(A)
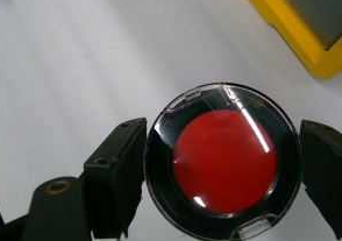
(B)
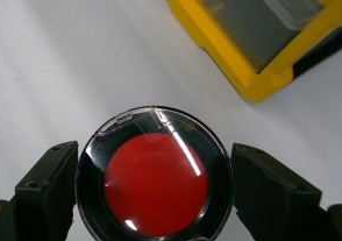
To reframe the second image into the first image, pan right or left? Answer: left
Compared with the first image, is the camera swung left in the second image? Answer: no
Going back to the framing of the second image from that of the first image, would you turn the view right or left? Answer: right
